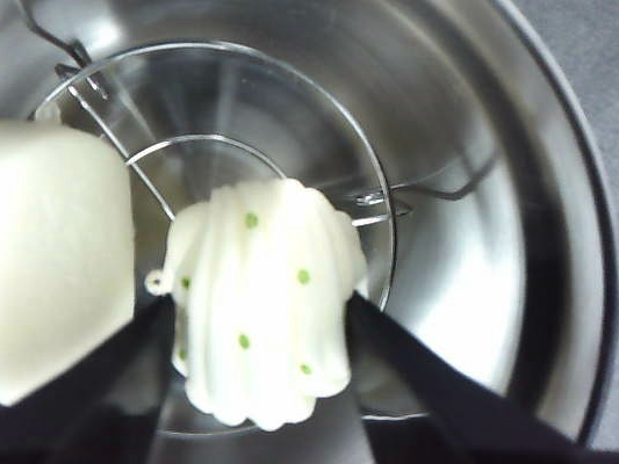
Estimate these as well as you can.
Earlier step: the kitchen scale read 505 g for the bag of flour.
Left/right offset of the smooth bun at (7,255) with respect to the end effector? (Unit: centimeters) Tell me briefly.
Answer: Estimate: 5 centimeters to the left.
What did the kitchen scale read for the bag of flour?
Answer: 505 g
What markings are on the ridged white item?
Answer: It has small green dots scattered over its white surface.
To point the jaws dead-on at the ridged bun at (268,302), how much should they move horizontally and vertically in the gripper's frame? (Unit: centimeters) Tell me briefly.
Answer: Shift it 0 centimeters to the right and 1 centimeter up.
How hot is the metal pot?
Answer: I can't tell the pot's temperature from a photo.
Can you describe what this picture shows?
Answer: A gripper's dark fingers are at a ridged white bun over a wire rack inside a shiny metal pot, with a smooth white bun to the left.
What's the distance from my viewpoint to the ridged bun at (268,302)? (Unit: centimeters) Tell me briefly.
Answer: 11 centimeters.
